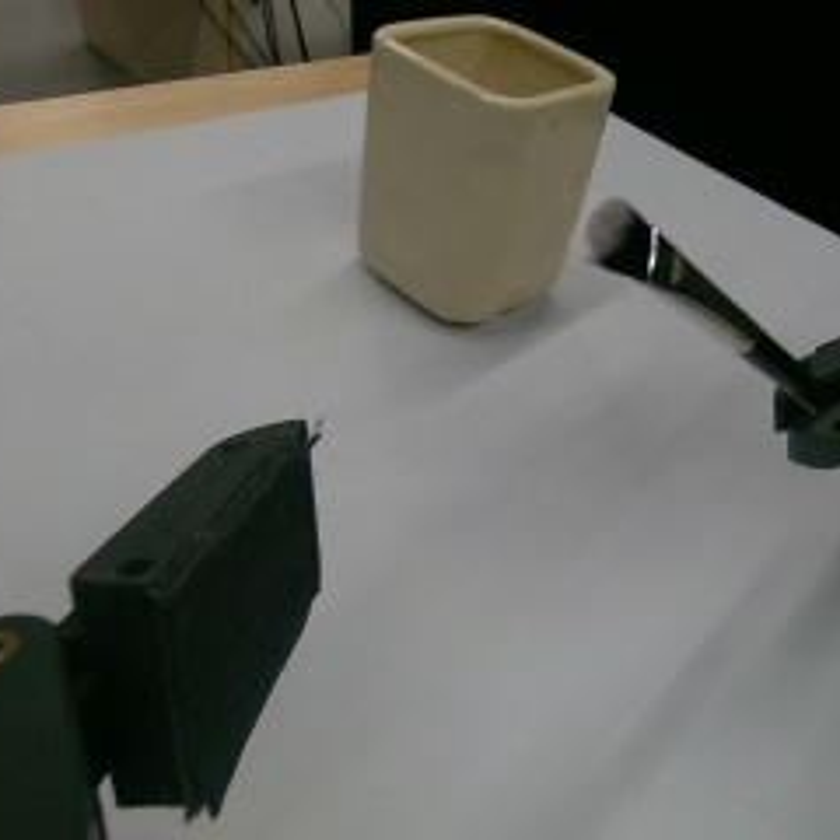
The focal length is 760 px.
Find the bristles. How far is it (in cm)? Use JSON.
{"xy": [621, 232], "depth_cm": 11.9}
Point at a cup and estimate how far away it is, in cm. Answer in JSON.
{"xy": [481, 166], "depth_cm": 28.8}
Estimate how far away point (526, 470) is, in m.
0.294
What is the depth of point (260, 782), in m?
0.195
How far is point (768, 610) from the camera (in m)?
0.270
